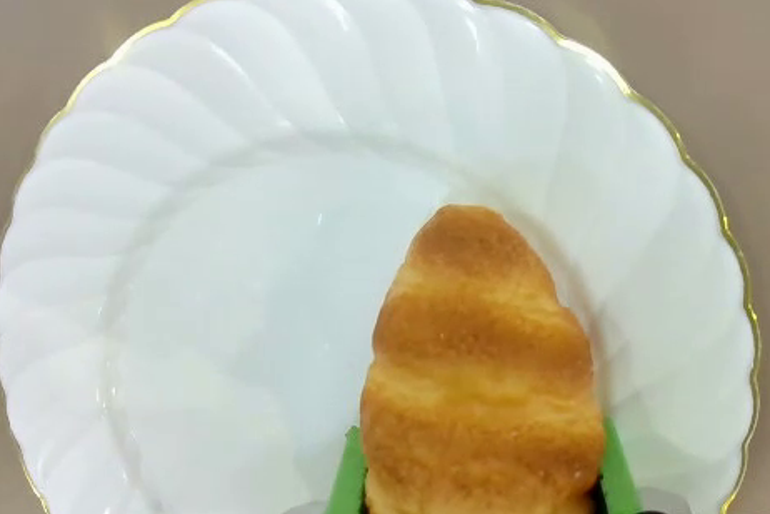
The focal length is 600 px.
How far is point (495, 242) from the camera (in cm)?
12.1
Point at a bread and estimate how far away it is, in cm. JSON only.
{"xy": [480, 413], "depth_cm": 11.0}
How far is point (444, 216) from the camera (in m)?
0.127
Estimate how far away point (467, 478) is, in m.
0.106
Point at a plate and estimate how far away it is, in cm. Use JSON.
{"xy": [167, 297], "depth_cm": 15.7}
